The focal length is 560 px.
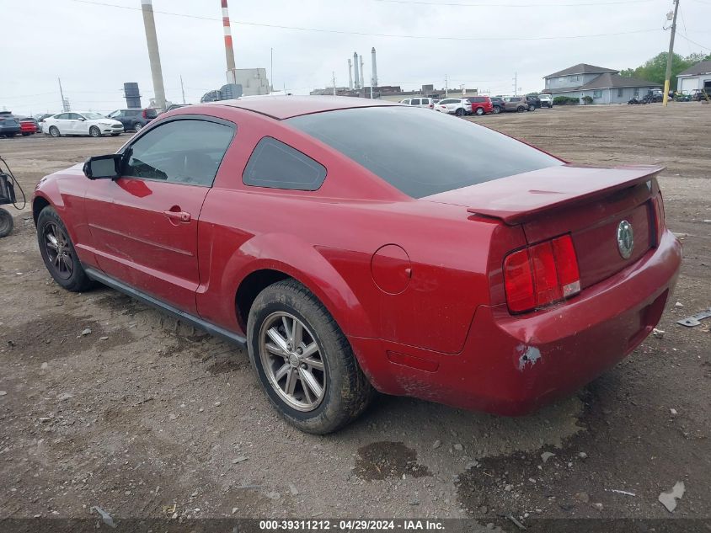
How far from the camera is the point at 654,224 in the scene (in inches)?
103

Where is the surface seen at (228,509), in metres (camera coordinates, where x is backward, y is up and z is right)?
(-2.27, -0.98, -0.51)

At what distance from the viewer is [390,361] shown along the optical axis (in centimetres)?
225

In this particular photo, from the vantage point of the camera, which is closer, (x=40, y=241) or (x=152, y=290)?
(x=152, y=290)

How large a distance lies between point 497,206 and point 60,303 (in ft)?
13.0

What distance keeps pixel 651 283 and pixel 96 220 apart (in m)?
3.49

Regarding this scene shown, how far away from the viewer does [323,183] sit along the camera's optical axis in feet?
8.39

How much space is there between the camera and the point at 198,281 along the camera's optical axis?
3135mm

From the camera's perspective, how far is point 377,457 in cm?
254

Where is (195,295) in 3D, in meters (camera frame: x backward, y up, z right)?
(-3.17, -0.16, -0.90)

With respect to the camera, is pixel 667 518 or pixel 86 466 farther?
pixel 86 466

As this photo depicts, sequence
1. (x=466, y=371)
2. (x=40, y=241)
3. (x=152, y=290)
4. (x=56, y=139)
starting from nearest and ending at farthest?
(x=466, y=371) < (x=152, y=290) < (x=40, y=241) < (x=56, y=139)

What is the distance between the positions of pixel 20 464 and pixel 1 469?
8 cm

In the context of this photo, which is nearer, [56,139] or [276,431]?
[276,431]

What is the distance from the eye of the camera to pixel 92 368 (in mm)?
3484

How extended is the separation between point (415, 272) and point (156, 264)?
1.96 m

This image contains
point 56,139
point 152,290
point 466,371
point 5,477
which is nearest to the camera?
point 466,371

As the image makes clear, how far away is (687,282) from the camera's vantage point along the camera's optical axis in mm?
4385

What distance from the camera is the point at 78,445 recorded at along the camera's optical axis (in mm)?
2712

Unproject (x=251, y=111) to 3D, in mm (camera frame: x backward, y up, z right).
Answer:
(-3094, 852, -572)

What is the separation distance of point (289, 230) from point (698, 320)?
2.85 meters

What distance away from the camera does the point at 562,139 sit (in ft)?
58.6

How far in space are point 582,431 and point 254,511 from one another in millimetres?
1524
